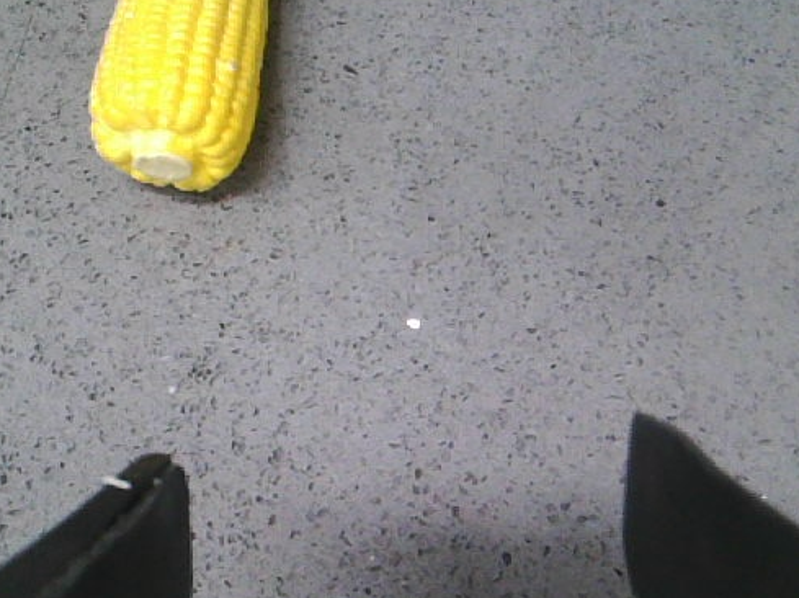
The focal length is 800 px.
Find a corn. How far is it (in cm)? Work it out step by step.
Location: (175, 92)
Endpoints: (105, 37), (262, 56)
Size in pixels = sqrt((262 - 105)^2 + (56 - 37)^2) = 158 px
Real size: about 5.0 cm
Distance = focal length * real size / size in pixels = 800 * 5.0 / 158 = 25.3 cm
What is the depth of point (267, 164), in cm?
28.5
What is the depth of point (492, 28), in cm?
32.6
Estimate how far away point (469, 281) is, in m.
0.266
